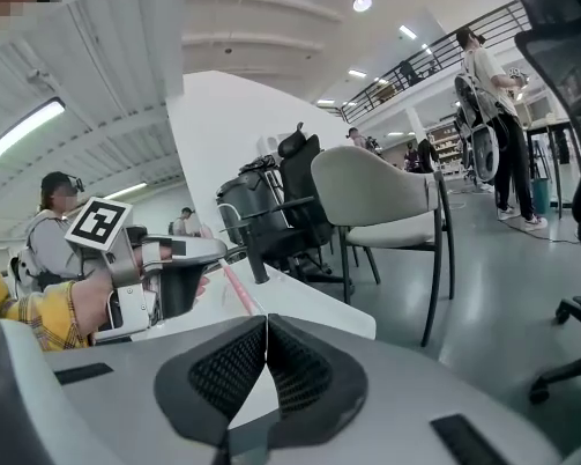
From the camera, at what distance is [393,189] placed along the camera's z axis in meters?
0.48

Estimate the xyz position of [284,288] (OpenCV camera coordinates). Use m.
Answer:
(-0.013, 0.139, 0.424)

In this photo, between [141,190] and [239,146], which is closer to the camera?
[239,146]

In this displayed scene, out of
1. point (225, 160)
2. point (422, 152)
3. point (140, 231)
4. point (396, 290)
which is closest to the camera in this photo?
point (140, 231)

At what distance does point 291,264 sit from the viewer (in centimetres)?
123.3

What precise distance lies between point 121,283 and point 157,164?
173.37 inches

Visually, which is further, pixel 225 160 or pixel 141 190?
pixel 141 190

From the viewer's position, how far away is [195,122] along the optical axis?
1.69 metres

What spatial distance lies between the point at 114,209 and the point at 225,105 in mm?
3241

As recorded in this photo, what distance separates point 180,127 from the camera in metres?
1.58

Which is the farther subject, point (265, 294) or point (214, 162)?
point (214, 162)

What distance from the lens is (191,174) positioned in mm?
1679

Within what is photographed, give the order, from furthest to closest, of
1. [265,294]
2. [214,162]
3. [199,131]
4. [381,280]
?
1. [214,162]
2. [199,131]
3. [381,280]
4. [265,294]

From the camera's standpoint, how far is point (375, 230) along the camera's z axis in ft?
2.45

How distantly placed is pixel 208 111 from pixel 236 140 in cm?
69.4

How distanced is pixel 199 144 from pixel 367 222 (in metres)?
2.00

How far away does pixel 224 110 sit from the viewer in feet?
7.95

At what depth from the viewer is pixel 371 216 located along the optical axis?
0.55 metres

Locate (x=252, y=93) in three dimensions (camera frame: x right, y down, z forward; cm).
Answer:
(-64.8, -261.5, 269.7)

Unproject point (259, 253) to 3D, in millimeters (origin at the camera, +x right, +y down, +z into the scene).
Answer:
(-89, 62, 496)

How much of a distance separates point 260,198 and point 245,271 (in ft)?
3.30

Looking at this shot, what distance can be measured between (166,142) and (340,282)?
3.65 meters

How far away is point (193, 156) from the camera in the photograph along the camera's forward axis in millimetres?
1693
